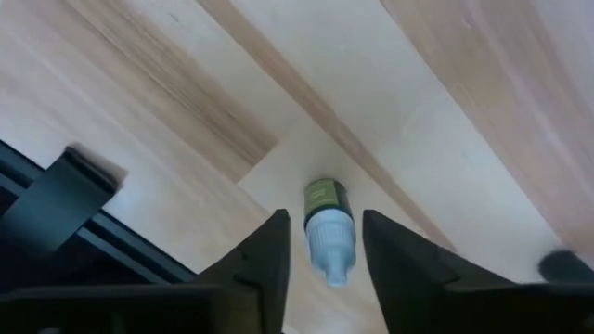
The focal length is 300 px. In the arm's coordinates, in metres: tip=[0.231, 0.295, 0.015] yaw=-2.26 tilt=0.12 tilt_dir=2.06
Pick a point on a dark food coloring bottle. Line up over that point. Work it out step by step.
Dark food coloring bottle: at (329, 216)
Where the gripper would land: (326, 219)
Error right in the picture: about 0.001 m
Error up in the picture: about 0.005 m
Picture right, in the arm's axes = (cos(yaw), sin(yaw)) = (cos(-2.26), sin(-2.26)) = (-0.636, -0.772)
Picture up, in the arm's axes = (-sin(yaw), cos(yaw)) = (0.772, -0.636)
Move = error right * picture right + error up * picture up = 0.001 * (-0.636, -0.772) + 0.005 * (0.772, -0.636) = (0.003, -0.004) m
Goal = tip + move = (0.231, 0.295) + (0.003, -0.004) = (0.234, 0.291) m
Length of the move = sqrt(0.003^2 + (-0.004)^2) = 0.005 m
Lined up to begin with (within 0.02 m)? 0.005 < 0.02, so yes
